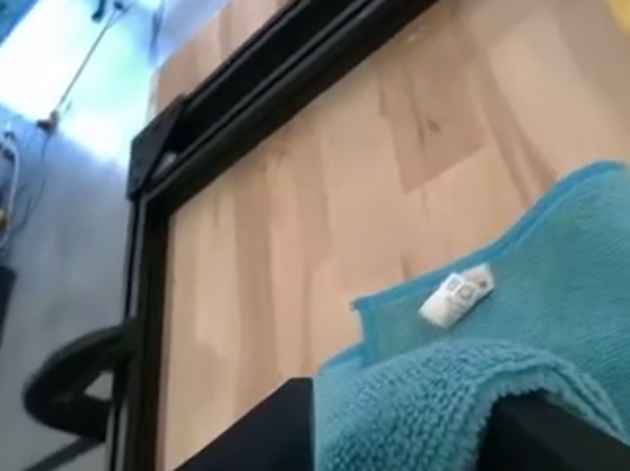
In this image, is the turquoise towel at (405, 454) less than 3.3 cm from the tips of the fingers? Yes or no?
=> yes
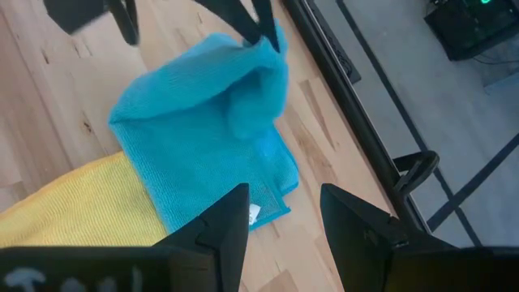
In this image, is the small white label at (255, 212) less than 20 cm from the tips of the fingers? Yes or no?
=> yes
